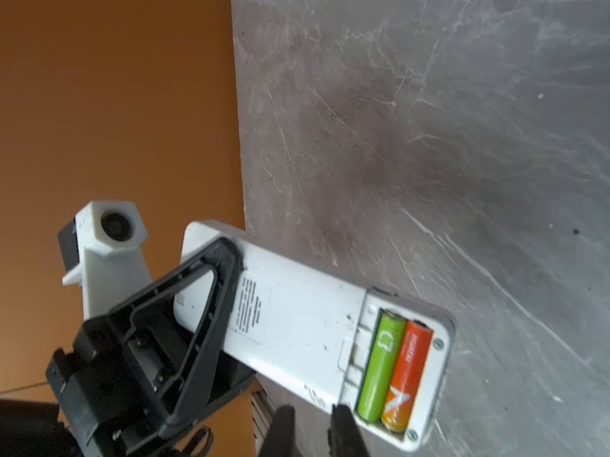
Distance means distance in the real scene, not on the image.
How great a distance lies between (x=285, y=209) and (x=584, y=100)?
339 mm

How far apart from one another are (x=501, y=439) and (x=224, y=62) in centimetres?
64.3

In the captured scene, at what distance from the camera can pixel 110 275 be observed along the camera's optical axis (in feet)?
0.73

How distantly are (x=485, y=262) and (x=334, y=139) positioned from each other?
0.576 ft

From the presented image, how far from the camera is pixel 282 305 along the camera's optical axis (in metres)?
0.16

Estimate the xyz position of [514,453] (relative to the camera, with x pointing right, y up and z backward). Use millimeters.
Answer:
(103, -103, -174)

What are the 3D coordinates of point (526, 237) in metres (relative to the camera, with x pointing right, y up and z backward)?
(0.101, -0.004, -0.160)

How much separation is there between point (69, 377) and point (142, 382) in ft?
0.11

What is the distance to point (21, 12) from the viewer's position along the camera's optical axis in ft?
1.70

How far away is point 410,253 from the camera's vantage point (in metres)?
0.23

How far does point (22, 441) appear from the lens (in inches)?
8.01

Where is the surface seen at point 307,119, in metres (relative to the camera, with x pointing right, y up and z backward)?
(0.003, 0.106, -0.364)

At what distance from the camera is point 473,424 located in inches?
7.71

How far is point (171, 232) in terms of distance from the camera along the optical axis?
60.9cm

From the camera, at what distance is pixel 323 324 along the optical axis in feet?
0.49

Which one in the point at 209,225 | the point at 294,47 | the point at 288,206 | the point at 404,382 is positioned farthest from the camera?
the point at 288,206

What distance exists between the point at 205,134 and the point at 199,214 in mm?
131

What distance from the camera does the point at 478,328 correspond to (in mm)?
188

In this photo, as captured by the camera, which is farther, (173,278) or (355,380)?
(173,278)

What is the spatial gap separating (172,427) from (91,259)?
10.9 centimetres

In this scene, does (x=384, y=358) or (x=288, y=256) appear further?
(x=288, y=256)

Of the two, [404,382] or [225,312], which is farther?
[225,312]

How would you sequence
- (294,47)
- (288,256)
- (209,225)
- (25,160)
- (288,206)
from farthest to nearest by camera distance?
(25,160) > (288,206) > (294,47) > (209,225) > (288,256)
